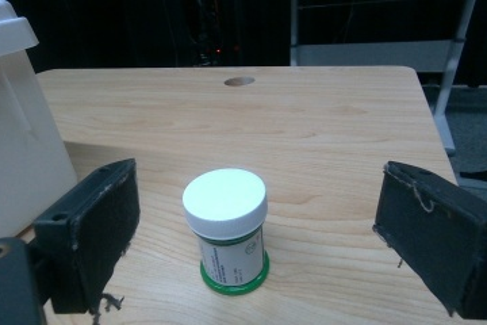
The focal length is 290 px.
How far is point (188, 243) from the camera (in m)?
0.185
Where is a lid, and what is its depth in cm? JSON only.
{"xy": [225, 192], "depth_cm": 14.0}
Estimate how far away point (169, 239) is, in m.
0.190
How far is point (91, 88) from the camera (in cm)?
53.4
